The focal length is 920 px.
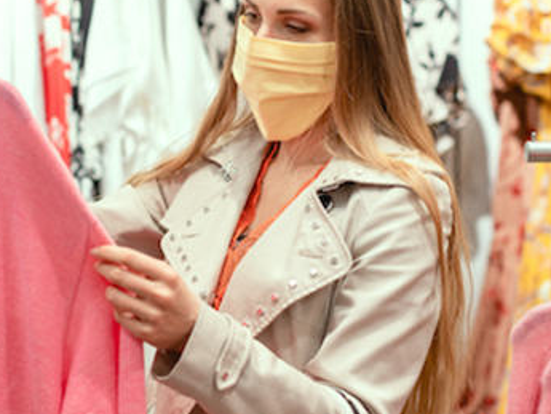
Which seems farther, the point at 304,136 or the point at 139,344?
the point at 304,136

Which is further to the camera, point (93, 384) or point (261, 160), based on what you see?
point (261, 160)

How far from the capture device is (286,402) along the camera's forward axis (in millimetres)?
1081

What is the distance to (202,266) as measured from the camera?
1319 mm

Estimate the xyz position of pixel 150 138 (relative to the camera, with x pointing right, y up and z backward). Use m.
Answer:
(-0.29, 0.16, -2.16)

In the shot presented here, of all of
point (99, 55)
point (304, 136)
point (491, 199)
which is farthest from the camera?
point (491, 199)

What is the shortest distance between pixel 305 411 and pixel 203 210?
0.41 meters

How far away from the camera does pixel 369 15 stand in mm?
1312

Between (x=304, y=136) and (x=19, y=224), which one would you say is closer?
(x=19, y=224)

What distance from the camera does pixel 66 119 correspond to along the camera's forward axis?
6.90ft

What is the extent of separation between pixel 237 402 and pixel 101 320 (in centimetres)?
20

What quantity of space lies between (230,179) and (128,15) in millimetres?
894

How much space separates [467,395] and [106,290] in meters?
1.70

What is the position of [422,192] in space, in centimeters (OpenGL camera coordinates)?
(19, 2, -125)

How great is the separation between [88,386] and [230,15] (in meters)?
1.50

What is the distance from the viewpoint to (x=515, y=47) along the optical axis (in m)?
2.27

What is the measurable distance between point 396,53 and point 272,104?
7.6 inches

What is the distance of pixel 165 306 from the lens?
97 cm

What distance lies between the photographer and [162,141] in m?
2.18

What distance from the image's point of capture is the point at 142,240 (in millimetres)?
1513

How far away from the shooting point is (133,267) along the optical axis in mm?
949

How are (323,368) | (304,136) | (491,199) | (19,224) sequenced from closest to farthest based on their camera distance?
(19,224), (323,368), (304,136), (491,199)

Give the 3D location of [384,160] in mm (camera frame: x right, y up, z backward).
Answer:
(147, 63, -1282)
